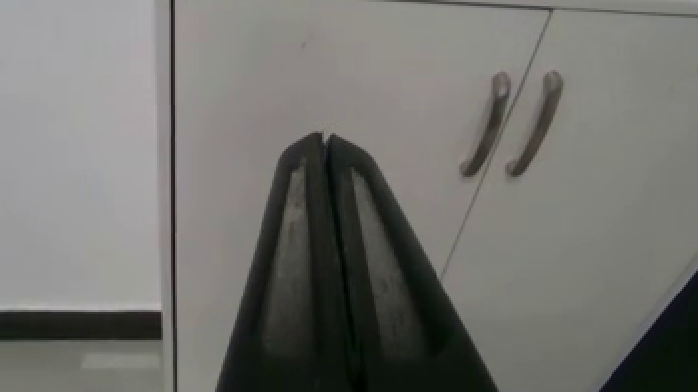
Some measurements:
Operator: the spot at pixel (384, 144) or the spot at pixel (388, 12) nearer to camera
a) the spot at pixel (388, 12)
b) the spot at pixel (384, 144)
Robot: a
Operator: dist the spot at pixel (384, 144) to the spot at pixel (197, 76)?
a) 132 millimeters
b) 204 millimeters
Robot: a
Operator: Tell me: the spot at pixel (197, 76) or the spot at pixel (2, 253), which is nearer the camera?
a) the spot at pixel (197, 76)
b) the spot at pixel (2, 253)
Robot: a
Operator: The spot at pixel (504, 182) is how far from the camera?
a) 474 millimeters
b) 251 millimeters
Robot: a
